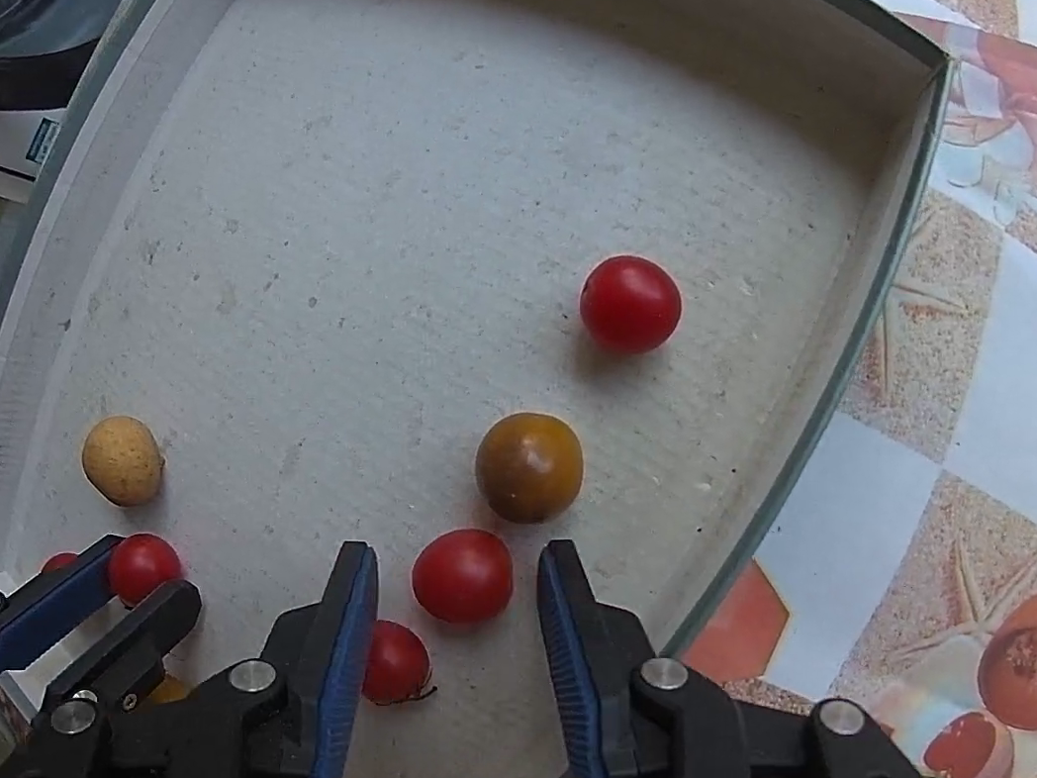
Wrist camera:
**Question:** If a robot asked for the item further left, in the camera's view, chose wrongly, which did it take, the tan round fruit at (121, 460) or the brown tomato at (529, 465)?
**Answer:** The brown tomato.

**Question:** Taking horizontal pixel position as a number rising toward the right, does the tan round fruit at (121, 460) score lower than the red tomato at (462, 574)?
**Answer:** Yes.

